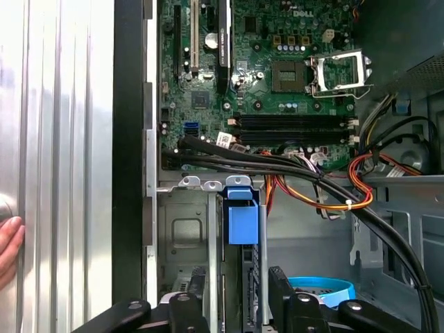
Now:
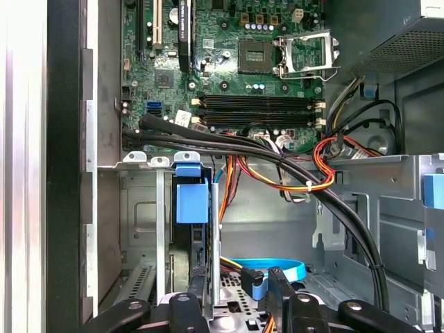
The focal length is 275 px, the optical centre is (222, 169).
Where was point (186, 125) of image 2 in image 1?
[227, 147]
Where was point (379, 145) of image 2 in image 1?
[413, 160]
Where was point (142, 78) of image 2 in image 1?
[179, 99]
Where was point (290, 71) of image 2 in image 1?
[322, 89]
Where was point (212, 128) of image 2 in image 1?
[247, 147]
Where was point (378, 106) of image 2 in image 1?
[412, 122]
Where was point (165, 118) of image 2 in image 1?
[202, 138]
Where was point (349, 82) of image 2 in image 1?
[381, 98]
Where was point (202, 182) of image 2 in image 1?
[251, 204]
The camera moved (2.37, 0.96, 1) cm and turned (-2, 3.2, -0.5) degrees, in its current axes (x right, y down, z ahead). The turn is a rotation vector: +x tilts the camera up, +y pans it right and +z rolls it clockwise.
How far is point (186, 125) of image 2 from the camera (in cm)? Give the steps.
In image 1: (227, 147)
Lens distortion: small
Corrected for the turn = (227, 147) rotated by (2, -3.2, 0.5) degrees = (212, 137)
Shift in x = 212 − 186 = 26 px
Pixels from centre = 212 − 222 = -10 px
Depth = (focal length × move right − pixels from centre × move ahead) ÷ shift = (275 × 2.37 − (-10) × 1) ÷ 26 = (651.75 − (-10)) ÷ 26 = 661.75 ÷ 26 = 25.5 cm
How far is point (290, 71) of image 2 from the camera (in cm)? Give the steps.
In image 1: (322, 89)
Lens distortion: small
Corrected for the turn = (322, 89) rotated by (2, -3.2, 0.5) degrees = (307, 81)
Shift in x = 307 − 290 = 17 px
Pixels from centre = 307 − 222 = 85 px
Depth = (focal length × move right − pixels from centre × move ahead) ÷ shift = (275 × 2.37 − 85 × 1) ÷ 17 = (651.75 − 85) ÷ 17 = 566.75 ÷ 17 = 33.3 cm
